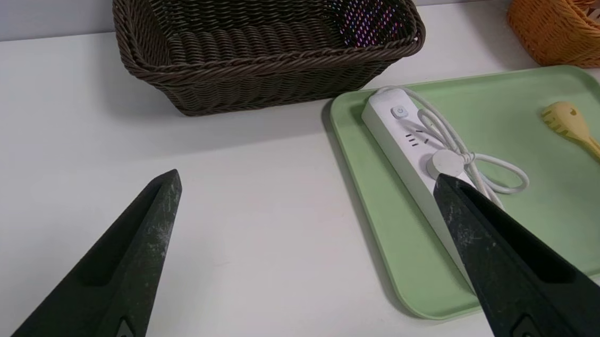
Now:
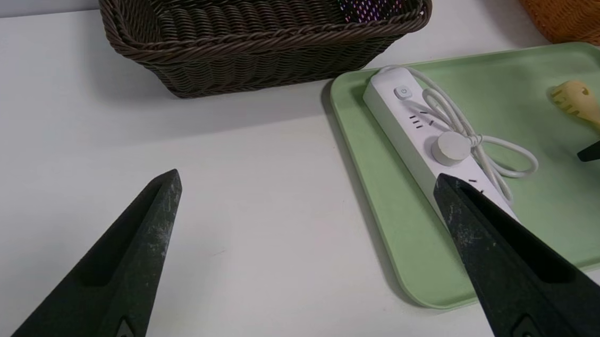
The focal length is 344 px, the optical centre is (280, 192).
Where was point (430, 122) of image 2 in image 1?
[425, 141]
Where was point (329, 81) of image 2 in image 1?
[329, 101]
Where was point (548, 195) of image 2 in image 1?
[540, 211]
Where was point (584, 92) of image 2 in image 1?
[572, 112]
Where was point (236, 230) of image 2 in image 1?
[239, 242]
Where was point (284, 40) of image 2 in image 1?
[287, 64]
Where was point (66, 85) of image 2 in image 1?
[79, 103]
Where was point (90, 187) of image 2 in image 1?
[100, 199]
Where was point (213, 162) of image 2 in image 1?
[218, 177]
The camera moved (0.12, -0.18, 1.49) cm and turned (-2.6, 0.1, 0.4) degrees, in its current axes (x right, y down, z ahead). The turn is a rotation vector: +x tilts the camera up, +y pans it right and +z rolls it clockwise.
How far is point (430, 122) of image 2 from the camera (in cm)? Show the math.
Match in image 1: (425, 141)
Lens distortion: small
Corrected for the turn = (425, 141) rotated by (2.6, -0.1, -0.4) degrees = (425, 124)
Parallax in x = 425 − 430 = -5 px, too small to triangulate
Depth by eye ≈ 34.4 cm
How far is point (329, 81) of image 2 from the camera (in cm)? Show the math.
Match in image 1: (329, 101)
Lens distortion: small
Corrected for the turn = (329, 101) rotated by (2.6, -0.1, -0.4) degrees = (328, 84)
Parallax in y = 84 − 81 = 3 px, too small to triangulate
Depth by eye ≈ 40.3 cm
